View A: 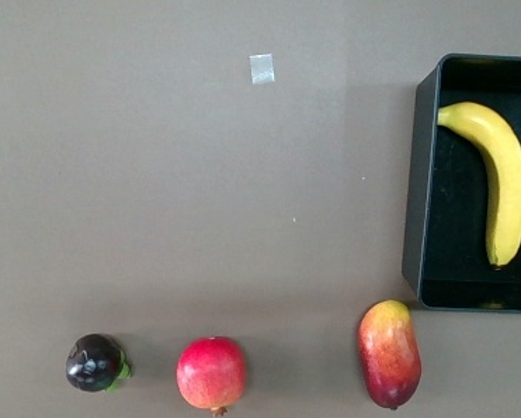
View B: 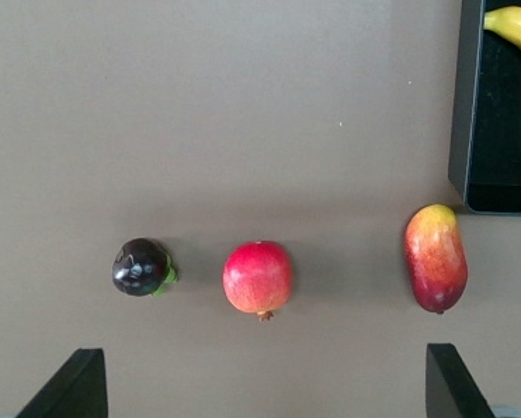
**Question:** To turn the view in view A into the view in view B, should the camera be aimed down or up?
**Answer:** Down.

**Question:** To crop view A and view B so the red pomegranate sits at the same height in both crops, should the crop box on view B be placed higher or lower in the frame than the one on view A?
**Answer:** Higher.

